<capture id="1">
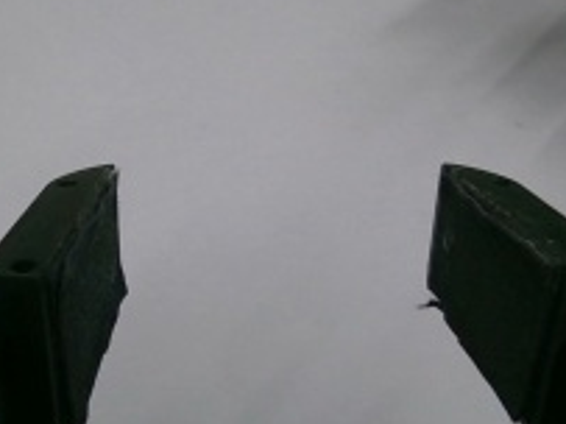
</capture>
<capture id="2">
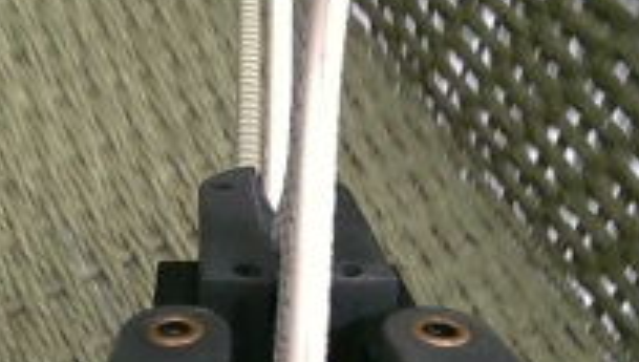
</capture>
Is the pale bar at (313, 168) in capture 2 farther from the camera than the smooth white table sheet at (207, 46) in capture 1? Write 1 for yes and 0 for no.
0
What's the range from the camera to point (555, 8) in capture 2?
about 0.238 m
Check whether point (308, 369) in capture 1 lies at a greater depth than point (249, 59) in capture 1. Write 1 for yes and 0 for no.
0
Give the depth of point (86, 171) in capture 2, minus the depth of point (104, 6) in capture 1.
-0.059 m
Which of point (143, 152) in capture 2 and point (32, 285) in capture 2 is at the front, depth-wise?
point (32, 285) in capture 2
